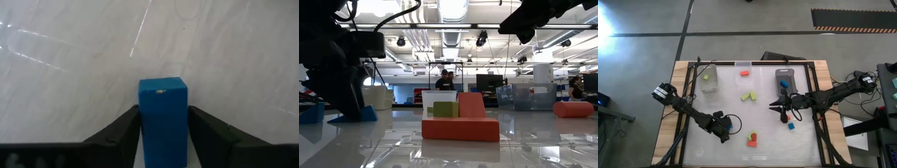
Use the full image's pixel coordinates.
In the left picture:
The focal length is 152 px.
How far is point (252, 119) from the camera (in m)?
0.105
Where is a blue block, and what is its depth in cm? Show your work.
Position in the image: (163, 118)
Edge pixels: (141, 122), (187, 122)
Size in the image = 187 - 141 = 46 px
True size ≈ 2.8 cm
Depth = focal length * true size / size in the image = 152 * 2.8 / 46 = 9.3 cm
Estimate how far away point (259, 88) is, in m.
0.107
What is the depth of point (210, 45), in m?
0.110
